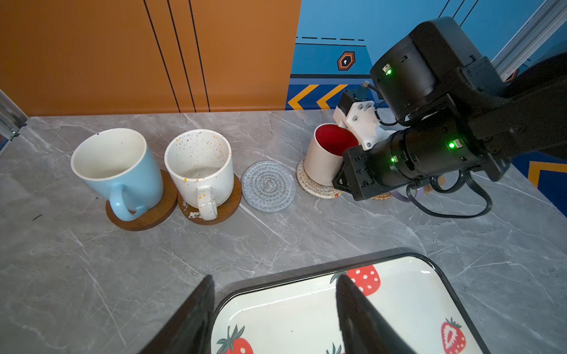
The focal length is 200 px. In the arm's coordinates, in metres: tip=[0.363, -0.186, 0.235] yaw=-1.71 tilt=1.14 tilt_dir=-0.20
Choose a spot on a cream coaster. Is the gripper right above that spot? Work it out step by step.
Cream coaster: pixel (316, 191)
Going straight down, the gripper lands at: (254, 322)
Error right in the image ~ 0.106 m
Error up in the image ~ 0.192 m
Image right, in the arm's axes = (cos(yaw), sin(yaw)) = (cos(-1.71), sin(-1.71)) = (-0.139, -0.990)
Image up, in the arm's axes = (-sin(yaw), cos(yaw)) = (0.990, -0.139)
Move = error right * image right + error up * image up = 0.106 * (-0.139, -0.990) + 0.192 * (0.990, -0.139) = (0.175, -0.132) m
New position = tip + move = (0.363, -0.186) + (0.175, -0.132) = (0.538, -0.318) m
Length of the move = sqrt(0.175**2 + (-0.132)**2) = 0.219 m
Lined up (within 0.02 m)? 0.219 >= 0.02, so no
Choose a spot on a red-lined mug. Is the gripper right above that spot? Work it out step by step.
Red-lined mug: pixel (325, 159)
Going straight down, the gripper lands at: (254, 322)
Error right in the image ~ 0.102 m
Error up in the image ~ 0.203 m
Image right, in the arm's axes = (cos(yaw), sin(yaw)) = (cos(-1.71), sin(-1.71)) = (-0.139, -0.990)
Image up, in the arm's axes = (-sin(yaw), cos(yaw)) = (0.990, -0.139)
Move = error right * image right + error up * image up = 0.102 * (-0.139, -0.990) + 0.203 * (0.990, -0.139) = (0.187, -0.129) m
New position = tip + move = (0.363, -0.186) + (0.187, -0.129) = (0.550, -0.315) m
Length of the move = sqrt(0.187**2 + (-0.129)**2) = 0.227 m
Lined up (within 0.02 m)? 0.227 >= 0.02, so no
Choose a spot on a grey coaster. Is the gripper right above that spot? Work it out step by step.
Grey coaster: pixel (268, 186)
Going straight down, the gripper lands at: (254, 322)
Error right in the image ~ 0.015 m
Error up in the image ~ 0.199 m
Image right, in the arm's axes = (cos(yaw), sin(yaw)) = (cos(-1.71), sin(-1.71)) = (-0.139, -0.990)
Image up, in the arm's axes = (-sin(yaw), cos(yaw)) = (0.990, -0.139)
Move = error right * image right + error up * image up = 0.015 * (-0.139, -0.990) + 0.199 * (0.990, -0.139) = (0.195, -0.043) m
New position = tip + move = (0.363, -0.186) + (0.195, -0.043) = (0.558, -0.229) m
Length of the move = sqrt(0.195**2 + (-0.043)**2) = 0.200 m
Lined up (within 0.02 m)? 0.200 >= 0.02, so no
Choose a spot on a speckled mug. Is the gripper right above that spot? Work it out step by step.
Speckled mug: pixel (199, 165)
Going straight down, the gripper lands at: (254, 322)
Error right in the image ~ -0.110 m
Error up in the image ~ 0.212 m
Image right, in the arm's axes = (cos(yaw), sin(yaw)) = (cos(-1.71), sin(-1.71)) = (-0.139, -0.990)
Image up, in the arm's axes = (-sin(yaw), cos(yaw)) = (0.990, -0.139)
Move = error right * image right + error up * image up = -0.110 * (-0.139, -0.990) + 0.212 * (0.990, -0.139) = (0.225, 0.079) m
New position = tip + move = (0.363, -0.186) + (0.225, 0.079) = (0.588, -0.107) m
Length of the move = sqrt(0.225**2 + 0.079**2) = 0.238 m
Lined up (within 0.02 m)? 0.238 >= 0.02, so no
